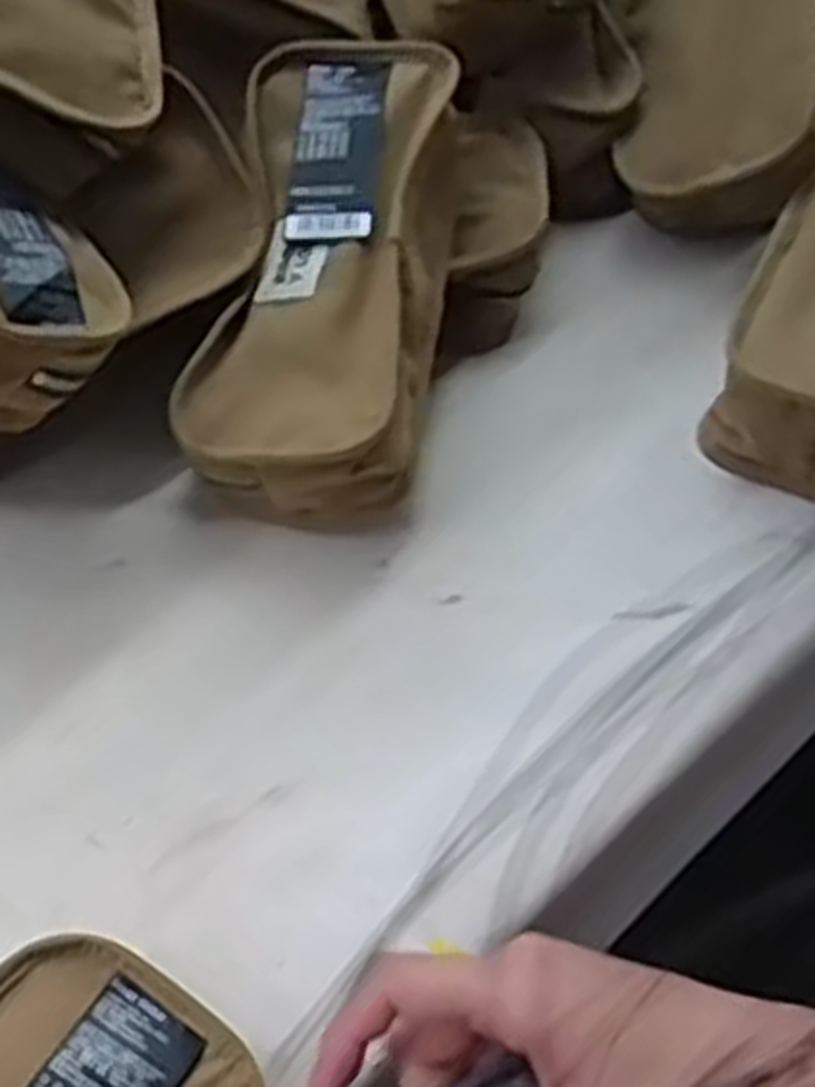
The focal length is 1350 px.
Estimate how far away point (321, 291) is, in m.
0.513
